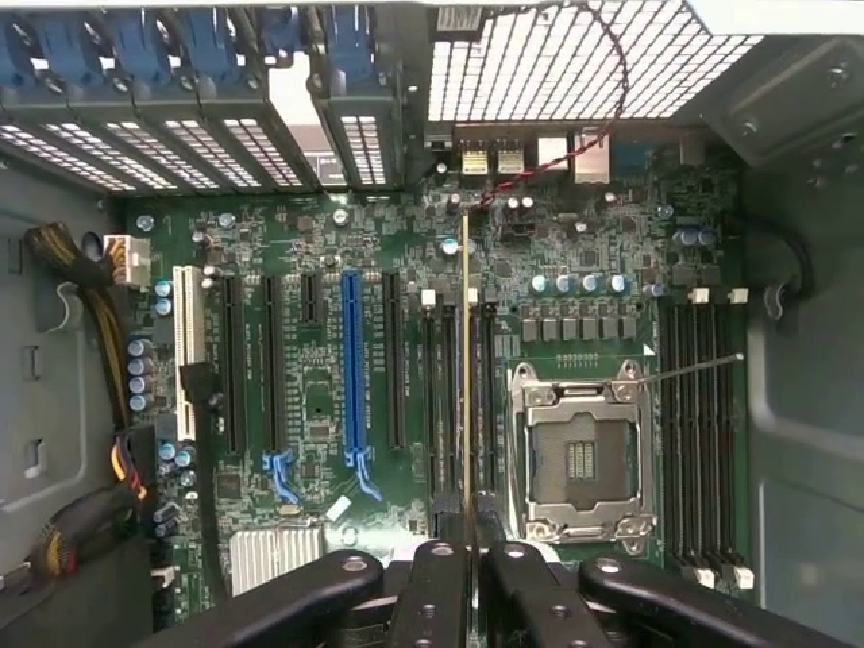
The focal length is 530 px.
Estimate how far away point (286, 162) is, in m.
0.230
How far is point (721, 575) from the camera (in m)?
0.267
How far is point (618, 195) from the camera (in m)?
0.283
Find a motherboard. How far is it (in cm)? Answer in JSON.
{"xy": [319, 303], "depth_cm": 27.0}
